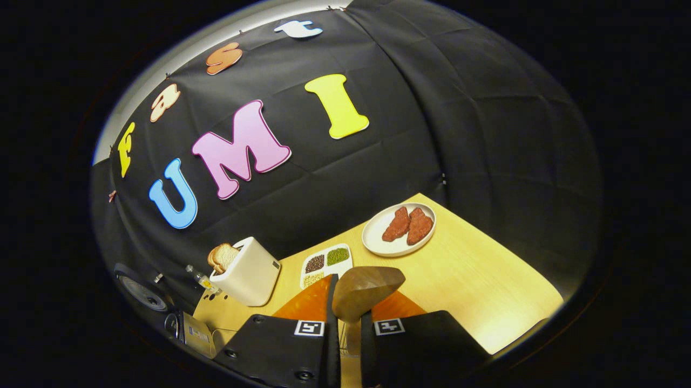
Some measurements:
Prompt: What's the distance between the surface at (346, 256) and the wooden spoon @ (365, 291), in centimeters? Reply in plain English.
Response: The direct distance between the surface at (346, 256) and the wooden spoon @ (365, 291) works out to 39.2 cm.

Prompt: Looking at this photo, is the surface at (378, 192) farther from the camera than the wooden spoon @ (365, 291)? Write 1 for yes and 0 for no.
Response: 1

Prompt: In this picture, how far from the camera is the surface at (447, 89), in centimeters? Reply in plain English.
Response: Relative to the camera, the surface at (447, 89) sits at a depth of 45.8 cm.

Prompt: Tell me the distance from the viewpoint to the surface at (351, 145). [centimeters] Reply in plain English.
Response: The range from the camera to the surface at (351, 145) is 62.5 cm.

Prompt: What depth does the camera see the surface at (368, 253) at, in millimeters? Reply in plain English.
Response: The surface at (368, 253) is at a depth of 427 mm.

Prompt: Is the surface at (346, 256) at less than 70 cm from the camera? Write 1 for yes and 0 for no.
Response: 1

